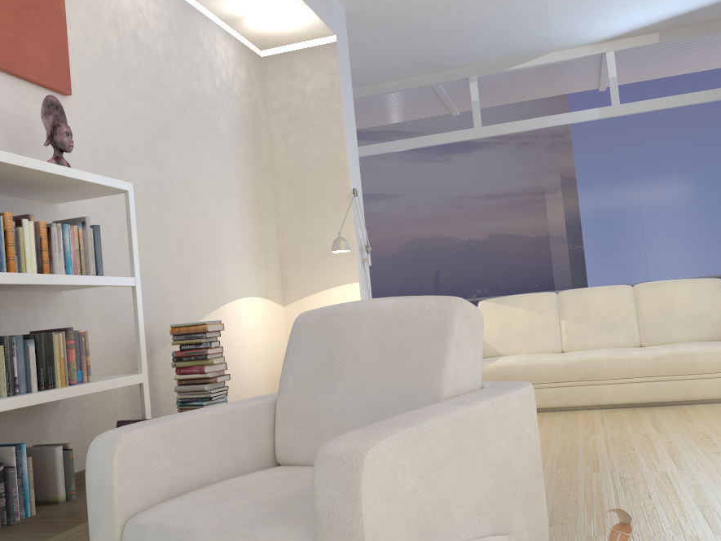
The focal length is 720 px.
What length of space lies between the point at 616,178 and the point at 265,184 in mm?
4080

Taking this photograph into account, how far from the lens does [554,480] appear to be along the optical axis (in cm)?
321

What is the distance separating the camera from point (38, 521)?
8.81 ft

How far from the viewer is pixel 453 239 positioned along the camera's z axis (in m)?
13.9

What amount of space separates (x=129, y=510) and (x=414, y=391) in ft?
2.60

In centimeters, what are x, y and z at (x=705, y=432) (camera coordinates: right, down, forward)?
(189, 88, 393)

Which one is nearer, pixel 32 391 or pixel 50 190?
pixel 32 391

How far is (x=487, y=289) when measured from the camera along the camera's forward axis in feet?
46.3

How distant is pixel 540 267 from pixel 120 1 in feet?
37.9

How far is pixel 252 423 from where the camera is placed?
2198mm

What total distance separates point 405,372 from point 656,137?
6.92m

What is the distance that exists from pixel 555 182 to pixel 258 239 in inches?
152

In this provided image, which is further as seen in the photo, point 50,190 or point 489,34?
point 489,34

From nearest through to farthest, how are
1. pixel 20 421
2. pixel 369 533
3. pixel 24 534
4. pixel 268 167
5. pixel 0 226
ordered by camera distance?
pixel 369 533 → pixel 24 534 → pixel 0 226 → pixel 20 421 → pixel 268 167

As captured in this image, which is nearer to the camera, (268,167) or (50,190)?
(50,190)

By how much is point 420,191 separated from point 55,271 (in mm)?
11082

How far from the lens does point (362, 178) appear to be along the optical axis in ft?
43.6

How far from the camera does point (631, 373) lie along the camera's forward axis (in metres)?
4.94

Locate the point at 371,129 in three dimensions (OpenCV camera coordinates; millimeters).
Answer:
(220, -2719, 13923)

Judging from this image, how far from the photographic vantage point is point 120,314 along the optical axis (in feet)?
13.4

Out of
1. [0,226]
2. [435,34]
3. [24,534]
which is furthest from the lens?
[435,34]

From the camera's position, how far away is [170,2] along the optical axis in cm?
502

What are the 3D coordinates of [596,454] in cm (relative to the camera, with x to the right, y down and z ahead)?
(120, 93, 364)
